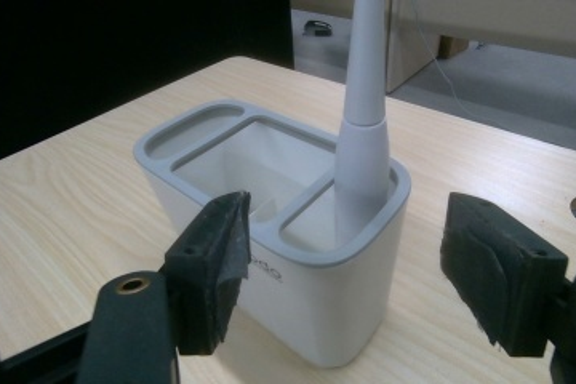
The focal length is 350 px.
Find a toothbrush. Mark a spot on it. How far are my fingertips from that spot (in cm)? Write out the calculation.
Where the fingertips would meet: pixel (342, 212), depth ≈ 11.2 cm
Toothbrush: pixel (360, 164), depth ≈ 13.9 cm
Forward = object depth − fingertip depth = 13.9 − 11.2 = 2.7 cm
Right of the fingertips ≈ 1.0 cm
Down from the fingertips ≈ -1.8 cm
Total distance = √(forward² + right² + down²) = √(2.7² + 1.0² + (-1.8)²) = 3.4 cm
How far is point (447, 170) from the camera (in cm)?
33.9
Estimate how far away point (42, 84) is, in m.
0.766
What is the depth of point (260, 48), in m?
1.231
